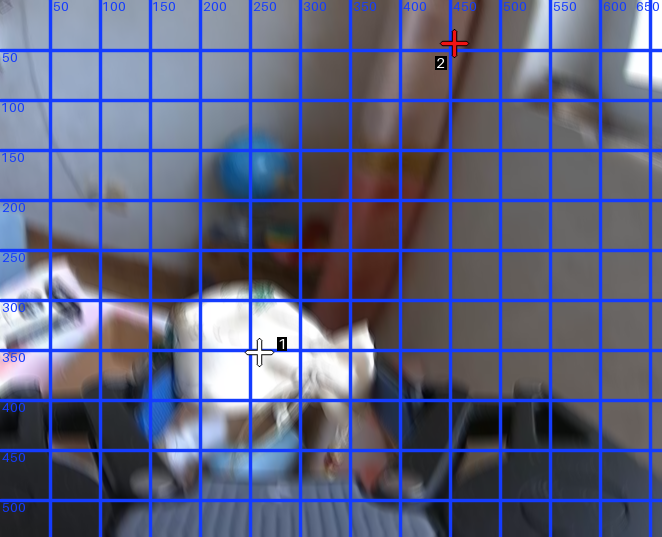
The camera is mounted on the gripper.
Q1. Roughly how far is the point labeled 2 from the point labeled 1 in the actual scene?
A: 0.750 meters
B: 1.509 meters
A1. A

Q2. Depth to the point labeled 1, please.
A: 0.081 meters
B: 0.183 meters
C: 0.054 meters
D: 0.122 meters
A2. D

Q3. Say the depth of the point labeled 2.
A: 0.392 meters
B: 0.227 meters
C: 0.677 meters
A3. C

